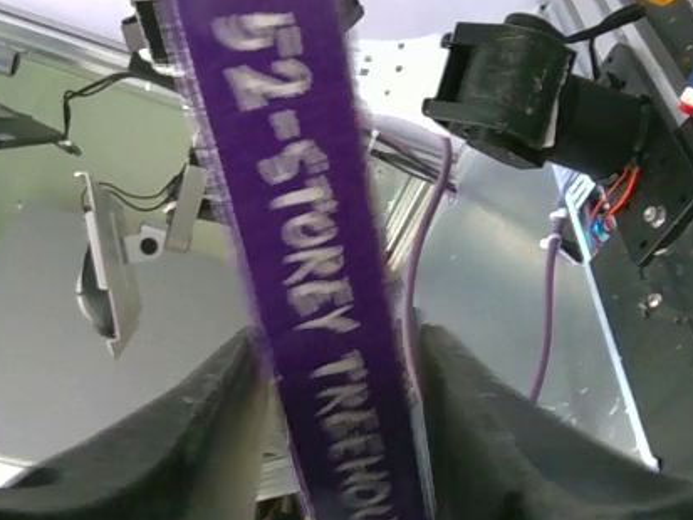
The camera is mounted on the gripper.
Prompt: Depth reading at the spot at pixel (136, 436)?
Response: 87 millimeters

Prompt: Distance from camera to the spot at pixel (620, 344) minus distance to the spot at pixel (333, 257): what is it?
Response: 364 millimeters

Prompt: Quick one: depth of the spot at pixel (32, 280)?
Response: 2592 millimeters

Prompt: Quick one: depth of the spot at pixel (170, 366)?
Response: 2596 millimeters

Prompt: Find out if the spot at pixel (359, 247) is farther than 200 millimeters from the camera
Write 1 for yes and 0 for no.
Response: 0

